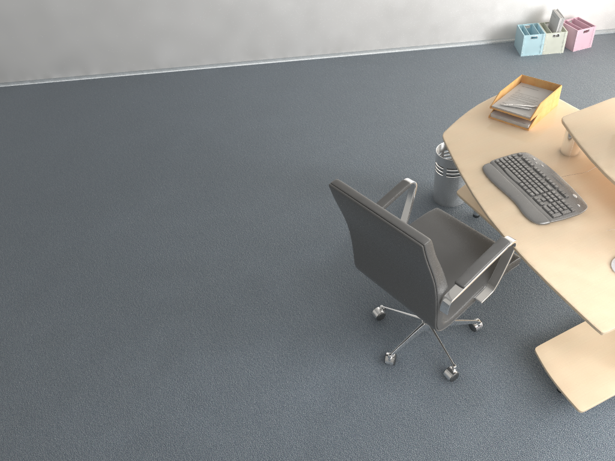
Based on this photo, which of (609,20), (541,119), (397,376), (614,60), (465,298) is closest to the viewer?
(465,298)

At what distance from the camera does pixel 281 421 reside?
2469mm

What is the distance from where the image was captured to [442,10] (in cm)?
491

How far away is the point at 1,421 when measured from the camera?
2638 mm

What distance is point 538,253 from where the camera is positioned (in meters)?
2.08

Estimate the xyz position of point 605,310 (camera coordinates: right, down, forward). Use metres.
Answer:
(1.04, 0.28, 1.85)

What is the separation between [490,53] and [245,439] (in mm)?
4100

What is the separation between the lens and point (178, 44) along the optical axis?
5242mm

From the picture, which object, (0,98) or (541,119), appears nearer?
(541,119)

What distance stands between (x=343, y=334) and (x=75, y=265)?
1.82 m

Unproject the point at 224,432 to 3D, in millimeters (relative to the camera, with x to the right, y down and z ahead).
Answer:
(-381, 933, 2459)

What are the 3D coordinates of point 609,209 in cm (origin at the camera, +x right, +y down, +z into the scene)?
(125, -9, 221)

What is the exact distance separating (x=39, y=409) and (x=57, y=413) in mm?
105

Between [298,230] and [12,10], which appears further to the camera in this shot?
[12,10]

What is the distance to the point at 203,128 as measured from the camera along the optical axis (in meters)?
4.51

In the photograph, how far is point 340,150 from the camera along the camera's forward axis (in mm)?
4034

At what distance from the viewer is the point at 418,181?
3.66m

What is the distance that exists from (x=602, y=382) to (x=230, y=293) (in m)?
1.91

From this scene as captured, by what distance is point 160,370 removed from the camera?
9.03 feet

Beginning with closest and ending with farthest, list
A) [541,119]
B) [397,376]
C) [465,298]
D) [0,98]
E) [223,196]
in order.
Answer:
[465,298]
[397,376]
[541,119]
[223,196]
[0,98]

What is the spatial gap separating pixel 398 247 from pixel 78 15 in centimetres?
456

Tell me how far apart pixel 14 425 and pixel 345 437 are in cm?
162

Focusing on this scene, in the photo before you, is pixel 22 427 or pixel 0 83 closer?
pixel 22 427
